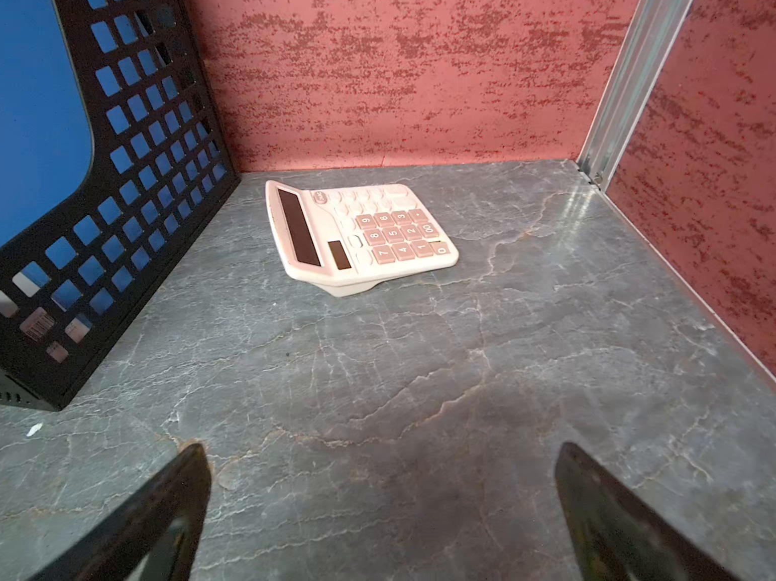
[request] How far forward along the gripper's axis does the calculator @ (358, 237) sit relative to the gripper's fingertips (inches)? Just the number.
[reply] 8.0
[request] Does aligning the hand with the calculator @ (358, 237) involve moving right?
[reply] No.
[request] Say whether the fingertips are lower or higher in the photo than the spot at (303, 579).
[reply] Higher.
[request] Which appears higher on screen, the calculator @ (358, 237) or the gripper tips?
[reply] The calculator @ (358, 237).
